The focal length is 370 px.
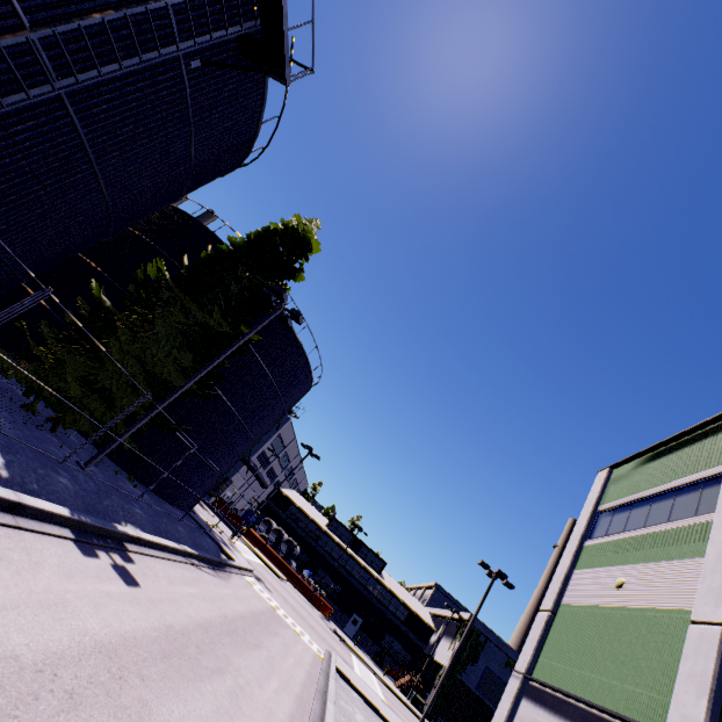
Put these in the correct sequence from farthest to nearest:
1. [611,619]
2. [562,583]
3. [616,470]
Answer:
[616,470]
[562,583]
[611,619]

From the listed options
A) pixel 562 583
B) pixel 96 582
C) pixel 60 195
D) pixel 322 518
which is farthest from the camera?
pixel 322 518

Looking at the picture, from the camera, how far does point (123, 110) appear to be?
9387mm

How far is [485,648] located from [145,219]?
53.1m

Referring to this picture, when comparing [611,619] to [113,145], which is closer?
[113,145]

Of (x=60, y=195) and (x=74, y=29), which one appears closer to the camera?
(x=74, y=29)

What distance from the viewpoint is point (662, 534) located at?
12.2 meters

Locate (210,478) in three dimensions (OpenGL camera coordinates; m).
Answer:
(-9.89, -7.73, -24.54)

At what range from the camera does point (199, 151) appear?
12.5m

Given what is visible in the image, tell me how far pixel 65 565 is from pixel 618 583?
617 inches

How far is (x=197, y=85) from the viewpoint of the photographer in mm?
10459

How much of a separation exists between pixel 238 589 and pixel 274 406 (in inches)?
438

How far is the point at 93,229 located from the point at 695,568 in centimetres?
2051

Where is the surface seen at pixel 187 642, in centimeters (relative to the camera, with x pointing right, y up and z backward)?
(-400, -647, -863)

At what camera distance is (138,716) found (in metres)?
5.32

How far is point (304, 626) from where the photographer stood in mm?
26142

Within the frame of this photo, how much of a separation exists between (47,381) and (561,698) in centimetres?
2037

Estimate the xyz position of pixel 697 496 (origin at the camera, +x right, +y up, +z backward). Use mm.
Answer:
(10892, -4381, -12028)

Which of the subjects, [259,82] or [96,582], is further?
[259,82]

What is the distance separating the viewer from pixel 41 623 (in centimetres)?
529

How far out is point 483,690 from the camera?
133 ft

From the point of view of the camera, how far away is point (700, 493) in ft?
39.1

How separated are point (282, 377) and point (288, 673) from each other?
15903mm
